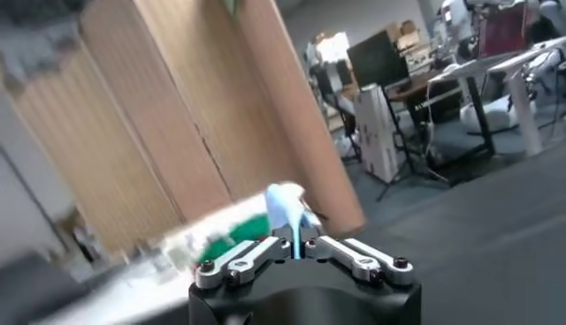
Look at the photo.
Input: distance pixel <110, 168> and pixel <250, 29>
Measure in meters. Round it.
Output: 1.2
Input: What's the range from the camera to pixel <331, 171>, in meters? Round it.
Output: 1.7
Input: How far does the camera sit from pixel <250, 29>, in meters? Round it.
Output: 1.6
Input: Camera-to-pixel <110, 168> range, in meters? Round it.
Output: 1.9
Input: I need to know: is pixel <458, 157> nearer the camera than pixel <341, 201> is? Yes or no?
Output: No.
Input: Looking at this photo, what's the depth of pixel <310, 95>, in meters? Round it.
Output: 1.4
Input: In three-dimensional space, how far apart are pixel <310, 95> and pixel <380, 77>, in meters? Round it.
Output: 1.0
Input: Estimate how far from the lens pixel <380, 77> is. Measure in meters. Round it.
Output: 2.1
